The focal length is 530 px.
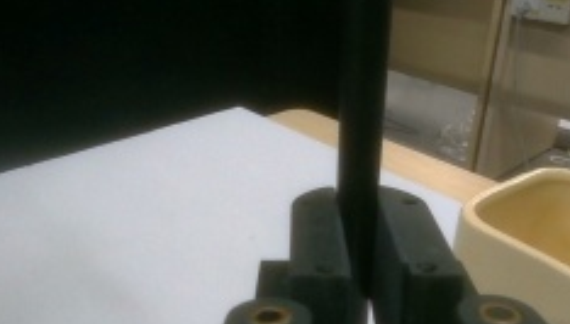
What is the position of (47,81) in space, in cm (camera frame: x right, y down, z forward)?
(-38.8, -13.0, 89.3)

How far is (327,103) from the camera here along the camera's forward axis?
140.4 centimetres

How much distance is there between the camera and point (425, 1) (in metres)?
1.67

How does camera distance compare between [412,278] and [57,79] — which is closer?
[412,278]

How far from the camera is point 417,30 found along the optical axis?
1.72 metres

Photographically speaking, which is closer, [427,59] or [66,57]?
[66,57]

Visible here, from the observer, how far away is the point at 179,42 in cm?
110.8

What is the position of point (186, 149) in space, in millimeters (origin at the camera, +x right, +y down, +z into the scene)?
(-98, -11, 538)

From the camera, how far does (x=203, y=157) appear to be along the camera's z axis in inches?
20.59

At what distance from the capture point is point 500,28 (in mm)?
1502

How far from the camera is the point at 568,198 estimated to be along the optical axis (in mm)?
247

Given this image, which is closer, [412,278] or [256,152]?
[412,278]

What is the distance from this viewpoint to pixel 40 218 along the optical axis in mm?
424

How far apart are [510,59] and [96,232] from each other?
1.42 metres

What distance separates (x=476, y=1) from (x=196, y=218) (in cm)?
138.1

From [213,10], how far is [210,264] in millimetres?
898

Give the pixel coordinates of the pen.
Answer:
(369, 76)

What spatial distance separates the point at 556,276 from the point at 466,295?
0.421 ft
